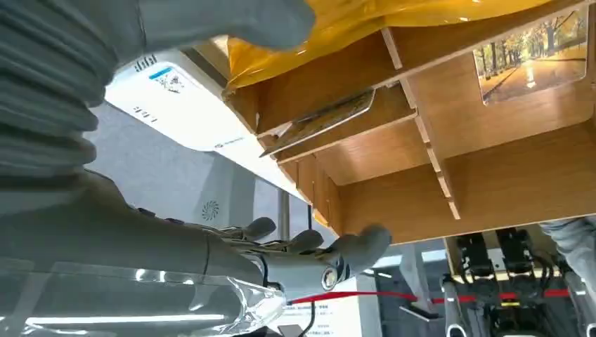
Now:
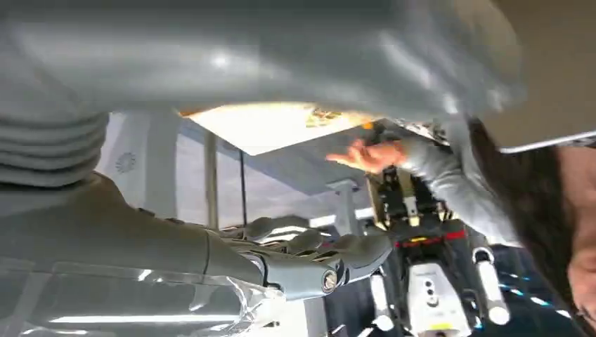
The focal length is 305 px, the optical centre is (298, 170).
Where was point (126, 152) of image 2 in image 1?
[210, 201]
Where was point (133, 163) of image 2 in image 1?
[217, 212]
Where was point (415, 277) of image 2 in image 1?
out of view
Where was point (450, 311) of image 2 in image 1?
out of view
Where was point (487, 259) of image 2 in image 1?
out of view
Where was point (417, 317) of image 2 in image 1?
out of view
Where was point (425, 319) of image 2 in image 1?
out of view
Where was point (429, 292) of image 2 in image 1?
out of view
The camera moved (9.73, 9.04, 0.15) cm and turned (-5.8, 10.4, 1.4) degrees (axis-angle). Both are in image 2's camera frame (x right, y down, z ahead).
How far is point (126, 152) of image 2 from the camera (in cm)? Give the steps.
Match in image 1: (210, 201)
Lens distortion: small
Corrected for the turn = (210, 201) rotated by (5.8, -10.4, -1.4) degrees = (147, 174)
Shift in y = 174 - 152 = 22 px
Pixels from centre = 174 - 170 = 4 px
Depth = (focal length * move down - pixels from centre * move ahead) / shift = (305 * 9.04 - 4 * 0.15) / 22 = (2757.2 - 0.6) / 22 = 2756.6 / 22 = 125.3 cm
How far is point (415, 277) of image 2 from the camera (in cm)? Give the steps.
Match in image 1: out of view, so can't triangulate
Estimated depth ~ 169.6 cm
